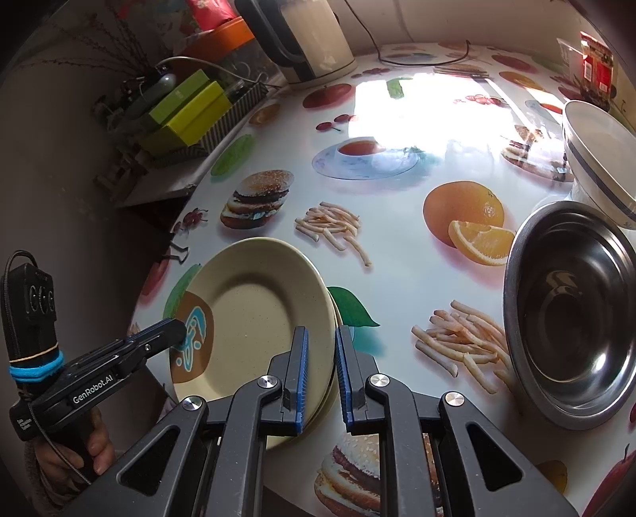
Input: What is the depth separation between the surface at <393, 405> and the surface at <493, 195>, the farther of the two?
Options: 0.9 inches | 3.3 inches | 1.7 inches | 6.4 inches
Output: 3.3 inches
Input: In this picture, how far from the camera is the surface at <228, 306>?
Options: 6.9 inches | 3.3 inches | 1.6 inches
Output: 6.9 inches
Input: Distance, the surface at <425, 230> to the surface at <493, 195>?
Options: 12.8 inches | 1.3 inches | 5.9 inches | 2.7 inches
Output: 2.7 inches
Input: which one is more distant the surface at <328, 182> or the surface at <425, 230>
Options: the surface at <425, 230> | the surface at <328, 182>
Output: the surface at <328, 182>
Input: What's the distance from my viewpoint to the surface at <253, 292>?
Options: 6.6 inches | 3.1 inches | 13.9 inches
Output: 6.6 inches
